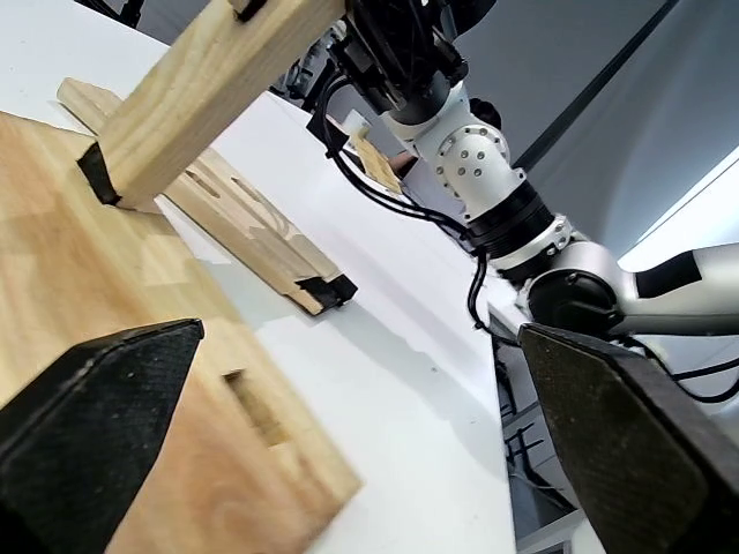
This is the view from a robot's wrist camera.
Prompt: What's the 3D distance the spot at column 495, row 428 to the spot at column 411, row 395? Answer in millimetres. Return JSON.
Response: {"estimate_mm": 110}

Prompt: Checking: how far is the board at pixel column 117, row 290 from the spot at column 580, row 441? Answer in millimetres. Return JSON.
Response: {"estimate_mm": 177}

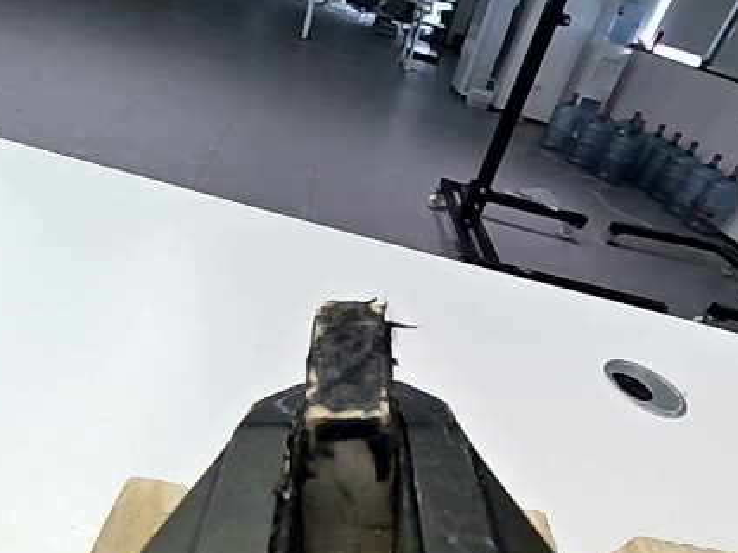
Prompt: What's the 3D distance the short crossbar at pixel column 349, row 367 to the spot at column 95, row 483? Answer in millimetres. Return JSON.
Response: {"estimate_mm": 180}

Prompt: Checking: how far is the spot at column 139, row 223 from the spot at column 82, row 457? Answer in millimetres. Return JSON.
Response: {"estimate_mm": 207}

